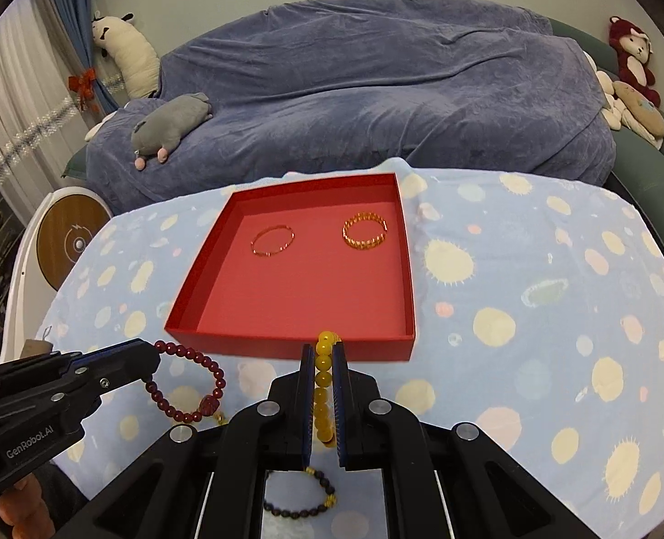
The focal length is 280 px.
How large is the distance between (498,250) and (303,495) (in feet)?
1.088

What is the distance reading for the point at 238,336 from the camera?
0.230m

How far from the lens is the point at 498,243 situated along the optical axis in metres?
0.311

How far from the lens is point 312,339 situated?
21.5cm

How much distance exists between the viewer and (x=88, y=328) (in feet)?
1.110

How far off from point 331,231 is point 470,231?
183 mm

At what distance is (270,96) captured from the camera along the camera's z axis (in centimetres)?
107.5

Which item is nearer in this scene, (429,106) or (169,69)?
(429,106)

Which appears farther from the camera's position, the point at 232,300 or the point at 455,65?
the point at 455,65

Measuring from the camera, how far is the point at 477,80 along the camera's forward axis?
2.730 feet

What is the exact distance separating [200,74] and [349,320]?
155.0cm

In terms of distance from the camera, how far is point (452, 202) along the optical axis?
0.372m

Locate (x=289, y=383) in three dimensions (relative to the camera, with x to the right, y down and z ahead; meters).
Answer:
(-0.015, 0.039, 0.091)

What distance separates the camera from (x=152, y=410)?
0.782 feet

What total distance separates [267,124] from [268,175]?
19.3 cm

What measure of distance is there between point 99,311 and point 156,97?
1.558 metres

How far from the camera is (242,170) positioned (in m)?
0.893

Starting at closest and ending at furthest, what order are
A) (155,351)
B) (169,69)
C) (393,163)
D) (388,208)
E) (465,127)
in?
(155,351), (388,208), (393,163), (465,127), (169,69)

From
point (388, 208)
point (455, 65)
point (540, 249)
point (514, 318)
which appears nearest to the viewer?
point (514, 318)

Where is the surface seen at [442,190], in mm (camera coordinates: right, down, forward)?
(167, -120, 393)

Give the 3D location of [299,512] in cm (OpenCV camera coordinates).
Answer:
(-2.5, 19.4, 16.3)

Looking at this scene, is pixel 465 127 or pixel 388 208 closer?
pixel 388 208

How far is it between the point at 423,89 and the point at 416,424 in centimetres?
116.5
